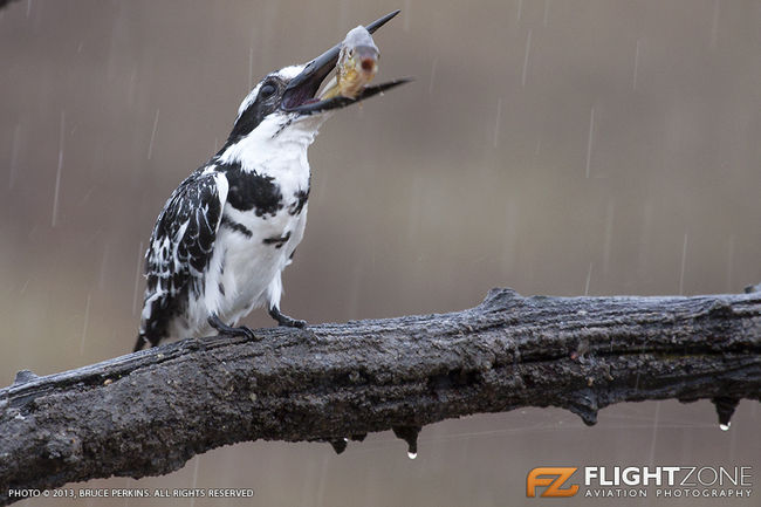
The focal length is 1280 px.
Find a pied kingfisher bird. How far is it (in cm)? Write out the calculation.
Location: (240, 212)
Edge pixels: (135, 350), (397, 11)
Span in the image = √((397 - 135)² + (350 - 11)²) = 428 px
True span ≈ 20.0 cm
Depth = focal length × true span / span in the image = 1280 × 20.0 / 428 = 59.8 cm
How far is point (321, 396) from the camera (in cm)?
55.1
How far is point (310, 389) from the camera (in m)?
0.553
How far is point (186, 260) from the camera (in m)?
0.604
